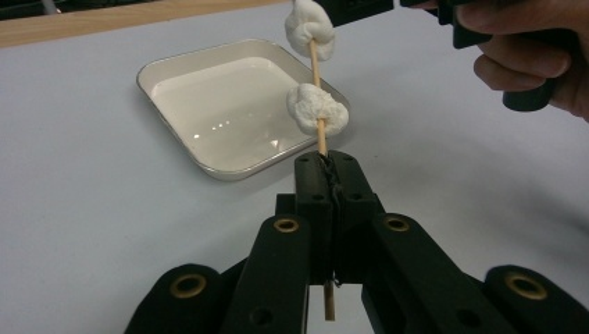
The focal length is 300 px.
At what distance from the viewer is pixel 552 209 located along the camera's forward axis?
0.258 m

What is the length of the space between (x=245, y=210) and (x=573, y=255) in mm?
253

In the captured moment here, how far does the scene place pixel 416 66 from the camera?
0.383 meters

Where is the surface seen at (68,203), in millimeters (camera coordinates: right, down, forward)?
(-147, 24, 194)

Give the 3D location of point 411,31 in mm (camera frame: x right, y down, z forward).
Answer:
(175, -203, 447)

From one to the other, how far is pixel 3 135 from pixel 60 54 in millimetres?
110

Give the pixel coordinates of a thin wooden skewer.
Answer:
(320, 131)

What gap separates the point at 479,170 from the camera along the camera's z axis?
0.907ft

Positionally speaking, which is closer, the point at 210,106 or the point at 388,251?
the point at 388,251

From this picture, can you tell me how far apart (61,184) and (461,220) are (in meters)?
0.292

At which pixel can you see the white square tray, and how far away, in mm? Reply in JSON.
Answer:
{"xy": [209, 53], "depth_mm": 300}

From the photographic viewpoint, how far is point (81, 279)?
0.548ft

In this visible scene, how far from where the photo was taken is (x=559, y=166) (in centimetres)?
29.9

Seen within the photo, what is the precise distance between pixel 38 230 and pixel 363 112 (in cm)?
27.3

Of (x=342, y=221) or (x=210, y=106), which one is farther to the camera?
(x=210, y=106)

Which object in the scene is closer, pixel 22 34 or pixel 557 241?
pixel 557 241

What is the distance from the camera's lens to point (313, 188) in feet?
0.280

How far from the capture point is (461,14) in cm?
13.6

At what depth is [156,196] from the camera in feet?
0.681
